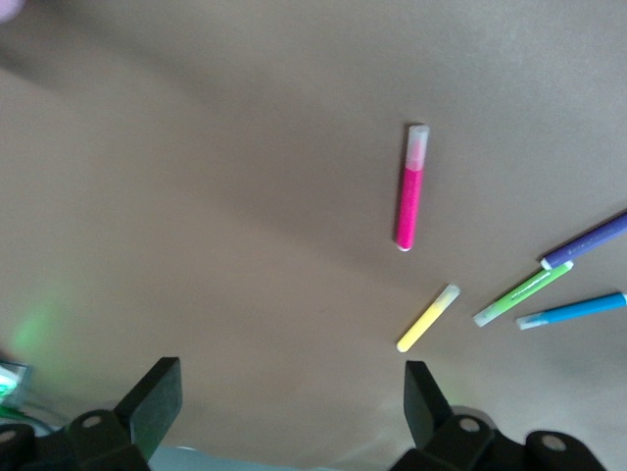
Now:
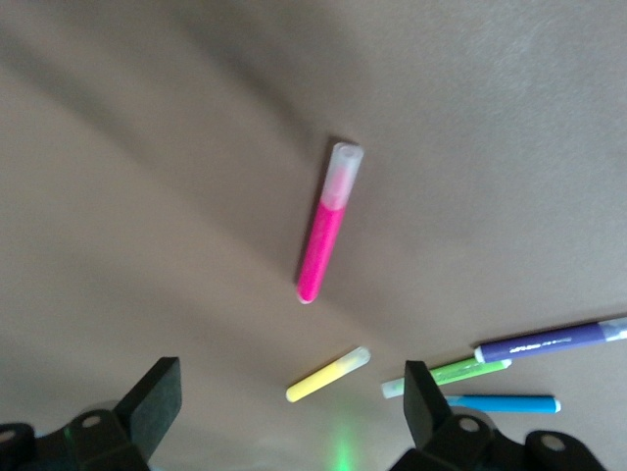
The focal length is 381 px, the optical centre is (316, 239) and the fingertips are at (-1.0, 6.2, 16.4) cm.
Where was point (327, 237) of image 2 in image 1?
[415, 193]
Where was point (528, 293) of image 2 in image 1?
[568, 202]
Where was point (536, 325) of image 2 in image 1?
[583, 226]
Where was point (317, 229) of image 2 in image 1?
[407, 188]
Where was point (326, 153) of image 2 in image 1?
[404, 134]
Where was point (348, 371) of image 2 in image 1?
[444, 308]
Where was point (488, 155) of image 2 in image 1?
[510, 106]
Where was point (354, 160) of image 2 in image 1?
[424, 133]
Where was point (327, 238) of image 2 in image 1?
[415, 193]
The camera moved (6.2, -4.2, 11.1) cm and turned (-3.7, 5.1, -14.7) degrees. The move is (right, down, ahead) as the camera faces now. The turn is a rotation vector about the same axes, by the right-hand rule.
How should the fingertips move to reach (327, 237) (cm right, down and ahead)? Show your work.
In image 1: (415, 193)
Lens distortion: small
Without the rotation = (415, 193) rotated by (3.7, -5.1, 14.7) degrees = (392, 191)
Disparity in x = 392 - 327 = 65 px
Pixels from centre = 392 - 316 = 76 px
Depth = (focal length * move right - pixels from centre * move ahead) / disparity = (381 * 6.2 - 76 * 11.1) / 65 = (2362.2 - 843.6) / 65 = 1518.6 / 65 = 23.4 cm
Right of the camera = (x - centre x) * depth / focal length = (327 - 316) * 23.4 / 381 = 0.7 cm
Down from the camera = (y - centre y) * depth / focal length = (237 - 239) * 23.4 / 381 = -0.1 cm
From the fingertips = (right, down, depth) - fingertips = (0.7, -0.1, 23.4) - (-1.0, 6.2, 16.4) = (1.7, -6.3, 7.0) cm
Between the fingers? no
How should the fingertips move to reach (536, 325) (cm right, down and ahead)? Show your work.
In image 1: (583, 226)
Lens distortion: small
Without the rotation = (583, 226) rotated by (3.7, -5.1, 14.7) degrees = (533, 263)
Disparity in y = 263 - 325 = -62 px
Pixels from centre = 263 - 239 = 24 px
Depth = (focal length * move down - pixels from centre * move ahead) / disparity = (381 * (-4.2) - 24 * 11.1) / (-62) = (-1600.2 - 266.4) / (-62) = -1866.6 / (-62) = 30.1 cm
Right of the camera ≈ 17.5 cm
Down from the camera ≈ 6.8 cm
From the fingertips = (right, down, depth) - fingertips = (17.5, 6.8, 30.1) - (-1.0, 6.2, 16.4) = (18.5, 0.6, 13.7) cm
Between the fingers? no
